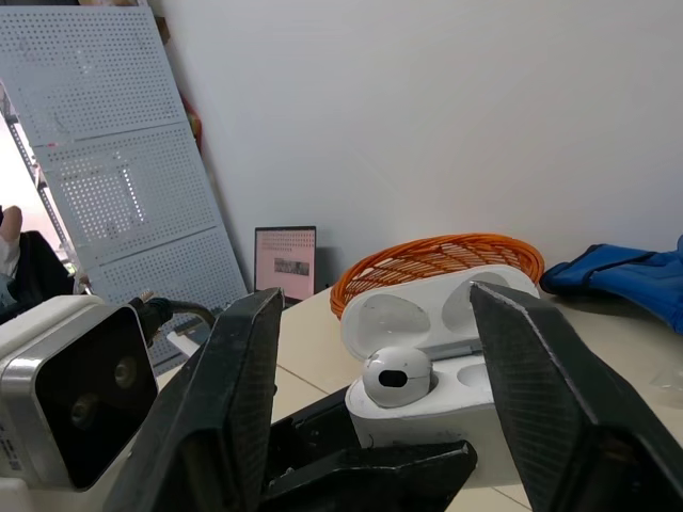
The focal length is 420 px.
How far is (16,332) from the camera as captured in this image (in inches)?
4.03

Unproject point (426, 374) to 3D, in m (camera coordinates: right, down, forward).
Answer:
(0.021, 0.030, 0.102)

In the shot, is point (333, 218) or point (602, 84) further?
point (333, 218)

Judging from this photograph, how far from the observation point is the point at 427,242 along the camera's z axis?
70.4cm

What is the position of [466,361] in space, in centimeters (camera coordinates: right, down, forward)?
(3.3, 2.8, 11.0)

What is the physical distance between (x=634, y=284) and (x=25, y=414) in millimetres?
516

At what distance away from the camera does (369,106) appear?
811mm

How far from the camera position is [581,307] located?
53.6cm

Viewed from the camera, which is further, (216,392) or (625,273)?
(625,273)

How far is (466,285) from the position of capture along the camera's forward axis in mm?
121

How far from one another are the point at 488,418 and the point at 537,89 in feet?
1.941

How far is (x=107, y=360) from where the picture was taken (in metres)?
0.115

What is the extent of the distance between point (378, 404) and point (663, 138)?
554 mm

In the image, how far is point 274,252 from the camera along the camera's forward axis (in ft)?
3.877

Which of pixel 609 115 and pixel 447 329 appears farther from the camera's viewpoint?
pixel 609 115

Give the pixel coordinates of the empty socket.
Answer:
(481, 376)

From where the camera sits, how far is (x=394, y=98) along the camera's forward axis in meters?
0.761

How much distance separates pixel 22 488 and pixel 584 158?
0.636 meters
